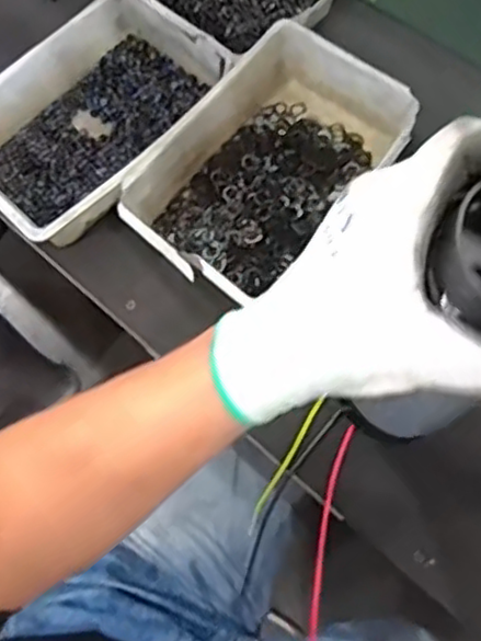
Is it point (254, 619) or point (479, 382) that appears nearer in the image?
point (479, 382)

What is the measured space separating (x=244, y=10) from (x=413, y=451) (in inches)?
15.50

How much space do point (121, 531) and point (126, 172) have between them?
24.3 centimetres

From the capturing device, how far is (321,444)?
48.7 centimetres

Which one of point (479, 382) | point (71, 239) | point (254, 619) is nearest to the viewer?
point (479, 382)

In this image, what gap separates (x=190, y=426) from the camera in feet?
1.16

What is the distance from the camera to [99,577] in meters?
0.58

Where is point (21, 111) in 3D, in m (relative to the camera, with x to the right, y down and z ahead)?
(-0.180, -0.173, 0.590)

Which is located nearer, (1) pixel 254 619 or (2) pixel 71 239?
(2) pixel 71 239

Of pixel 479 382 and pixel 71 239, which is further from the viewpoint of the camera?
pixel 71 239

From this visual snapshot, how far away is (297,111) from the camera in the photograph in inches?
22.66

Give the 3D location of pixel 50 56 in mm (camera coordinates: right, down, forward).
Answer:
(-154, -216, 581)

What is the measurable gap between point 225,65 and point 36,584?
377 millimetres

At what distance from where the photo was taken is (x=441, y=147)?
278 millimetres

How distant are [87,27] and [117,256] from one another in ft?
0.66

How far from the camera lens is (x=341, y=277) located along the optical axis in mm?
307

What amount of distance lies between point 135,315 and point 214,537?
0.22 m

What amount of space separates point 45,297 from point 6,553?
1.14 m

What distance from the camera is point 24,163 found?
1.908 feet

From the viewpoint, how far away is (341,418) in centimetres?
48.8

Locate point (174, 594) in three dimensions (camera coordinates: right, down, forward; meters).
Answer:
(-0.051, 0.214, 0.602)

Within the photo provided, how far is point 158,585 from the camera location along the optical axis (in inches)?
23.59

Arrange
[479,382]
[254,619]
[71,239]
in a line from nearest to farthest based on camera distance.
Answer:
[479,382] → [71,239] → [254,619]
